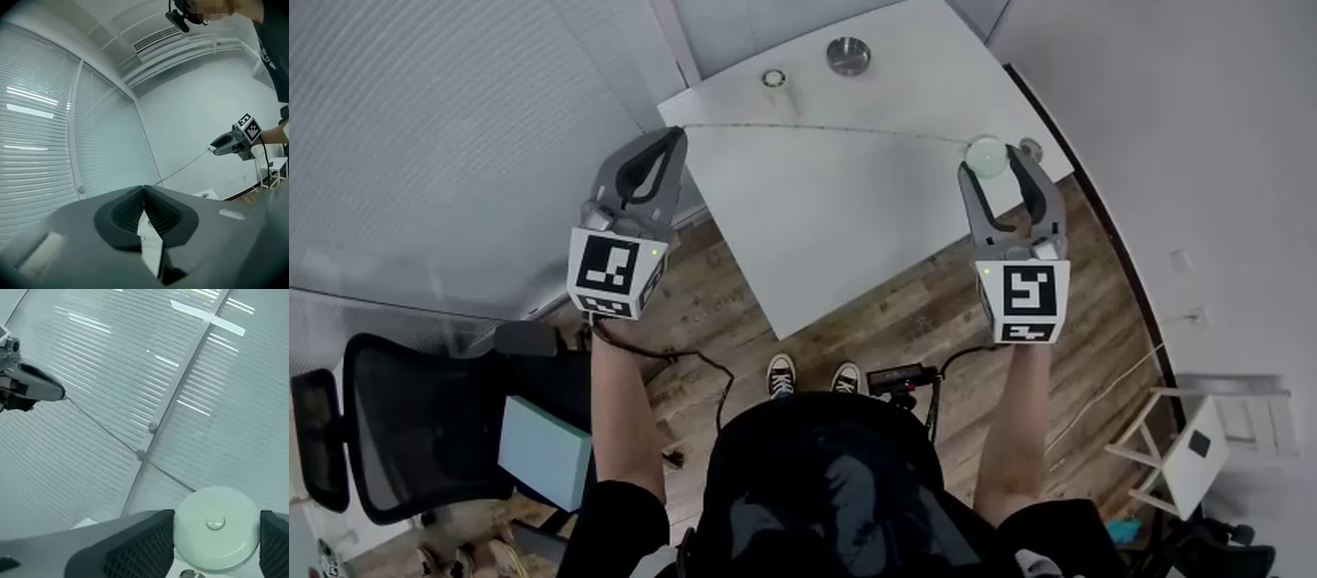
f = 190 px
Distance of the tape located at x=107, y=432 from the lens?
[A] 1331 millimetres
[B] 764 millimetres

[B] 764 millimetres

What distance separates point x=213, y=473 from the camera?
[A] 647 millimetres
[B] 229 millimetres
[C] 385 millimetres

[A] 647 millimetres

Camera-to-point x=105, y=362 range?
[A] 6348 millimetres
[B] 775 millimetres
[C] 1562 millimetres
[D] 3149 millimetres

[B] 775 millimetres

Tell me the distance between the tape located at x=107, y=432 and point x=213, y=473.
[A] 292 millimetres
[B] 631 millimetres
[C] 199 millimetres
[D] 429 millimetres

[D] 429 millimetres

